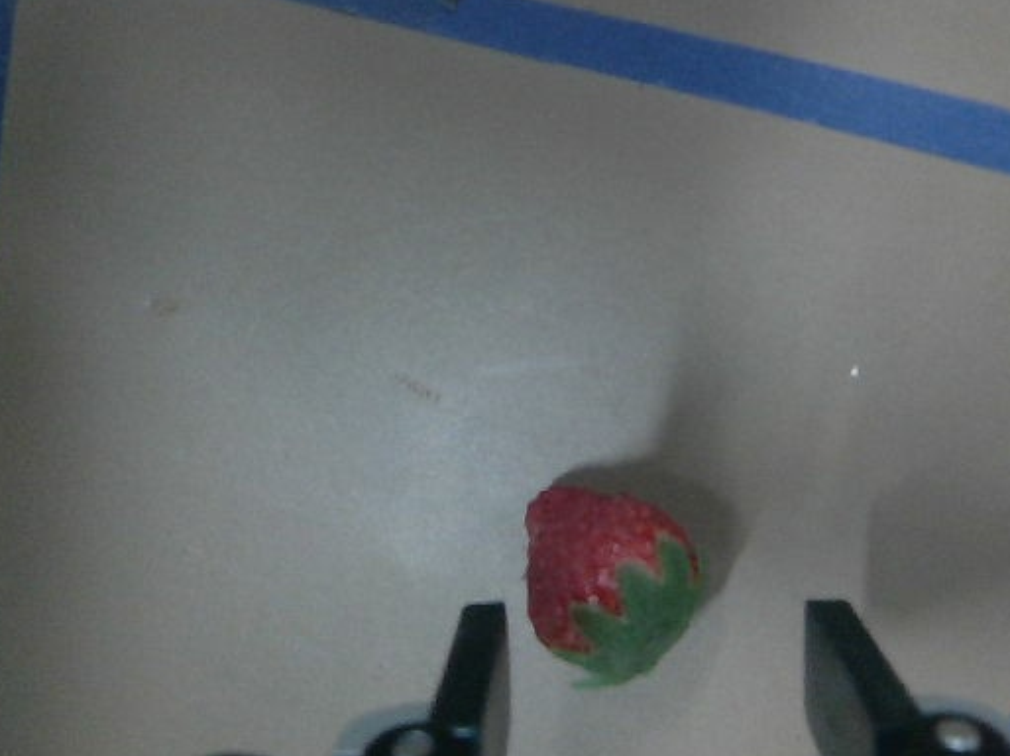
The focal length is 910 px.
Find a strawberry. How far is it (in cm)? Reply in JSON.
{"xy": [612, 562], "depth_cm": 15.4}
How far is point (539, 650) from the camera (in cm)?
18.6
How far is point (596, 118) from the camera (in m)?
0.165
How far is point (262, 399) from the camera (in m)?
0.191
